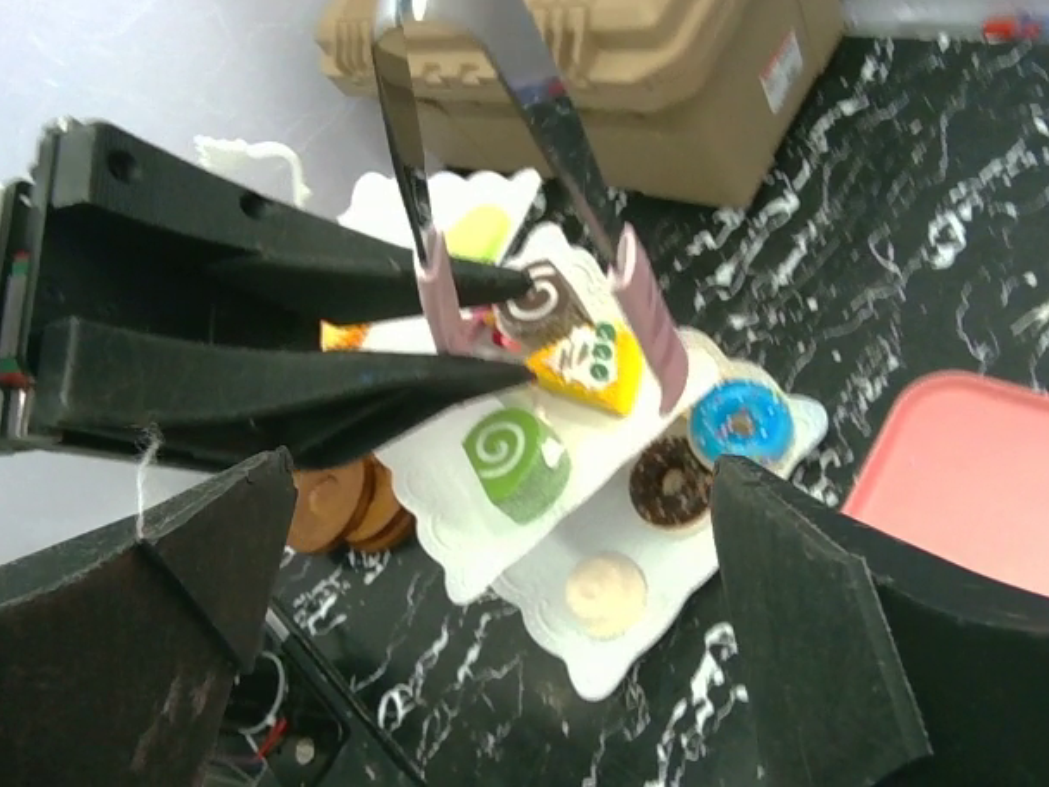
Q1. With the camera at the origin and axes x right, y down, z forward, what are the coordinates of the round green pastry in cm?
A1. (-1.1, 4.1, 41.5)

